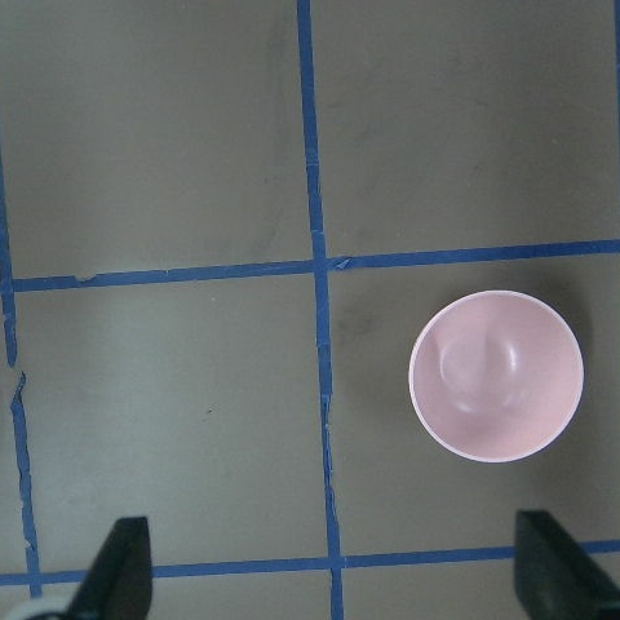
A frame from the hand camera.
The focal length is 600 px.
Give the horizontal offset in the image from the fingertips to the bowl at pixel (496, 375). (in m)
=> 0.148 metres right
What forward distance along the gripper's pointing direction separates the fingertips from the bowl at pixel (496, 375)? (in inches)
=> Approx. 11.8 inches
